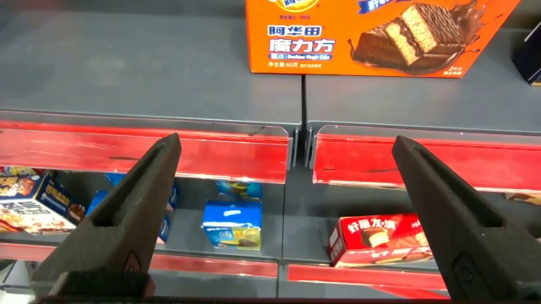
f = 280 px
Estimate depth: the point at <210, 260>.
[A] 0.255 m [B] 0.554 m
B
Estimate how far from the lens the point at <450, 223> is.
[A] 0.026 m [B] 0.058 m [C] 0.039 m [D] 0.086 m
D
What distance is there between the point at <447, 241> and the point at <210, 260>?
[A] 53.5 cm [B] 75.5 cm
A
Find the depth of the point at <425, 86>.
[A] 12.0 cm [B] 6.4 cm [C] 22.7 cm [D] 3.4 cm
C
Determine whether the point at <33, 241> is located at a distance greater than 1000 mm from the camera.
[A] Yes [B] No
B
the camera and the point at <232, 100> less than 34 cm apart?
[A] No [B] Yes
B
